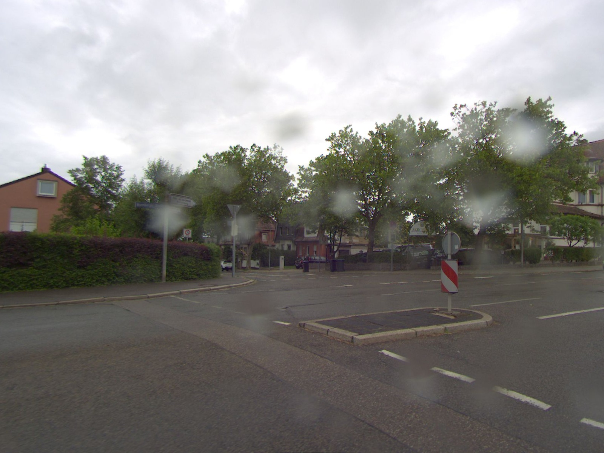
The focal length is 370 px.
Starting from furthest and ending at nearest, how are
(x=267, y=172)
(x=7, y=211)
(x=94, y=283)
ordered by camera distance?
(x=267, y=172), (x=7, y=211), (x=94, y=283)

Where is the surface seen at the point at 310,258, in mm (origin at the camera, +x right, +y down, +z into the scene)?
(1024, 3505, 42372)

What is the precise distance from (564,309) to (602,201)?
42.0m

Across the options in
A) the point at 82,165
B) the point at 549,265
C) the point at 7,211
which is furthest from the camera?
the point at 7,211

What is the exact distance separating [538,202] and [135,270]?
75.4ft

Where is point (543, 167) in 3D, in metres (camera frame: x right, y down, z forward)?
(16.19, -3.78, 24.27)

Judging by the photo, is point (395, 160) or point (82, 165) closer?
point (395, 160)

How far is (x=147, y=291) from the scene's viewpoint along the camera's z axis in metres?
12.2

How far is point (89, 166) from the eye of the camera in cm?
3273

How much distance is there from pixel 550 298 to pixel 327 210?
20.2m

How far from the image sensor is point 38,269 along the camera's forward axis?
12.3 metres

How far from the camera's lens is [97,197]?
3264 centimetres

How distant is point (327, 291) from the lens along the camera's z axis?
12.2m

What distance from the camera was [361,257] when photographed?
1346 inches

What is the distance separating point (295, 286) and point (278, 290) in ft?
6.06

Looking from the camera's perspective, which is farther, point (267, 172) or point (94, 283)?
point (267, 172)

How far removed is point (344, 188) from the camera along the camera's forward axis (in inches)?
1187

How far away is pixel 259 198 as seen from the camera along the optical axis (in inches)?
2086

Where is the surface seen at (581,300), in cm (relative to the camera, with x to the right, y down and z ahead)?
(709, 181, 911)

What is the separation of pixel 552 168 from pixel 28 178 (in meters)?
43.7

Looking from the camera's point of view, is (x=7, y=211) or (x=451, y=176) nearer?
(x=451, y=176)

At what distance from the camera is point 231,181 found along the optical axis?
45.6 metres

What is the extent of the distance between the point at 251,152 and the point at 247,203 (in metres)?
7.34
